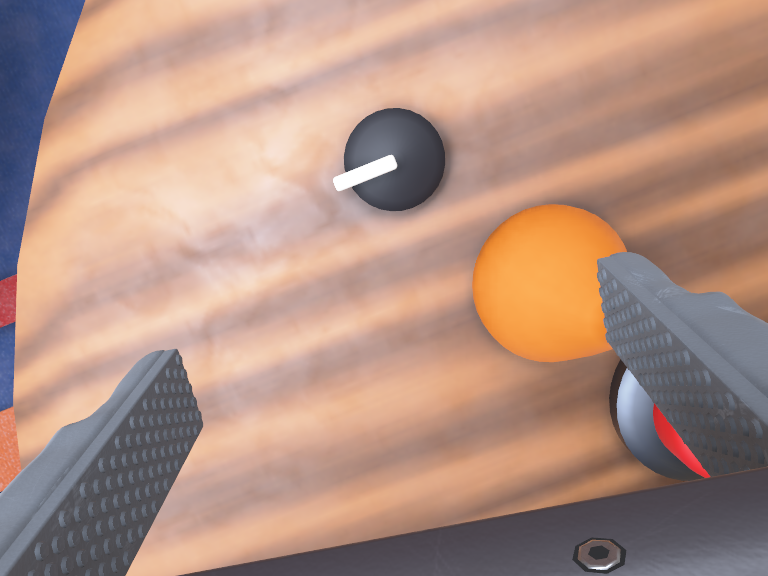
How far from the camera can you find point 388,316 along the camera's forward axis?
41.0cm

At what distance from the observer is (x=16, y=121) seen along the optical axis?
1.098m

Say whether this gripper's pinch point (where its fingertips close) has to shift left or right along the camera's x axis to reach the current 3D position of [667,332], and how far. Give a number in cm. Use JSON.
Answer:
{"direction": "right", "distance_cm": 5.1}

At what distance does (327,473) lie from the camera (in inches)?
16.79

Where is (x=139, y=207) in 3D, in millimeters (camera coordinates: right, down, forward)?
(-136, -45, 390)

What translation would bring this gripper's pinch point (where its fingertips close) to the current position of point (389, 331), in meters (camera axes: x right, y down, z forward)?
(0.001, 0.011, 0.227)

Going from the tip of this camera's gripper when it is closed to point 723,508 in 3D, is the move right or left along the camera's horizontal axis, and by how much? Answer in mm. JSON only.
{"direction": "right", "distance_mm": 30}

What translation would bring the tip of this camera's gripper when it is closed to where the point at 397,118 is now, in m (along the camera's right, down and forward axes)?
(0.005, -0.106, 0.189)

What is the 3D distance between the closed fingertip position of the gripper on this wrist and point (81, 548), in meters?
0.088

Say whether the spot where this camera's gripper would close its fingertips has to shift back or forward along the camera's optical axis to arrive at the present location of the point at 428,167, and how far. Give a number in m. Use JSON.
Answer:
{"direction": "forward", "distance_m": 0.194}

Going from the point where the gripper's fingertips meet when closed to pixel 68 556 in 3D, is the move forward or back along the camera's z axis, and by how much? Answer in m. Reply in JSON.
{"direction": "back", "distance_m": 0.066}

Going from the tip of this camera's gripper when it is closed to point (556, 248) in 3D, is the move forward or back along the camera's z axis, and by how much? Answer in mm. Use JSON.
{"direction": "forward", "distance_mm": 170}

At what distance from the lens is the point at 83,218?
391 millimetres

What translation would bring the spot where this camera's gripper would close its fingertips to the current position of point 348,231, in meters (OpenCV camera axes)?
(-0.022, -0.047, 0.215)

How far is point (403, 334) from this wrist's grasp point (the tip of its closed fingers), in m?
0.228

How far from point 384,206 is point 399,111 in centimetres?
5.2

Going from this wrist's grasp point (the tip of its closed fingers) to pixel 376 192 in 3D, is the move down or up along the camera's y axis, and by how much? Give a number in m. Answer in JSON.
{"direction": "up", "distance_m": 0.067}

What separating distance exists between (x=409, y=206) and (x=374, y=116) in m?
0.052

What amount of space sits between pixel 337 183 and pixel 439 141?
6.2cm

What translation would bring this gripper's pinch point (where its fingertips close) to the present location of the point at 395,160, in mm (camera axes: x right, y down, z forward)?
(4, -83, 185)
